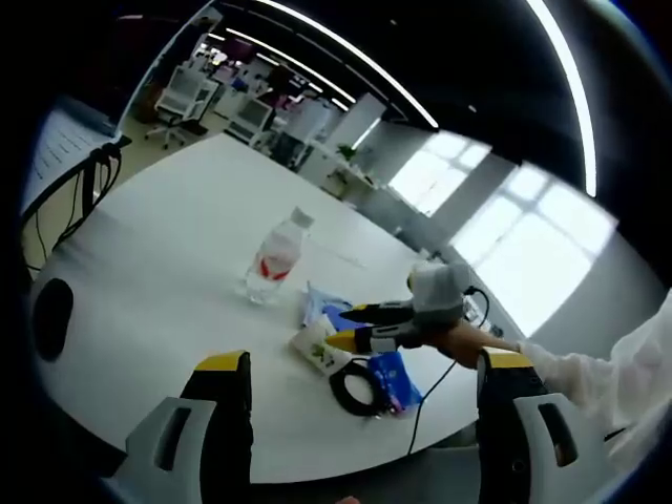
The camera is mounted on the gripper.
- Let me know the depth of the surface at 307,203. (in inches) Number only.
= 33.2
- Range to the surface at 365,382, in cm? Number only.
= 36.1
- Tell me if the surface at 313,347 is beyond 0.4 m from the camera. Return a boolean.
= false
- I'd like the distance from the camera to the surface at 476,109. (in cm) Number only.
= 228.8
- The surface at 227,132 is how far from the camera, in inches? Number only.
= 79.3
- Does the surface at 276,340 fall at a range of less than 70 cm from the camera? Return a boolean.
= true
